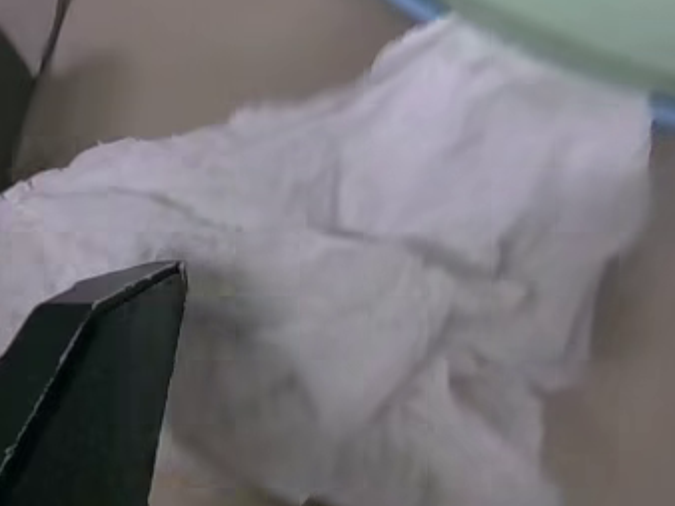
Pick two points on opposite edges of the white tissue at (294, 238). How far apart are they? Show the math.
Real span ≈ 9.0 cm
Edge pixels: (48, 140), (590, 356)
Span in pixels = √((590 − 48)² + (356 − 140)²) = 583 px
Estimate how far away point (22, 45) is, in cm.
13.2
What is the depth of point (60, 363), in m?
0.07
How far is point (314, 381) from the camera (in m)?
0.10
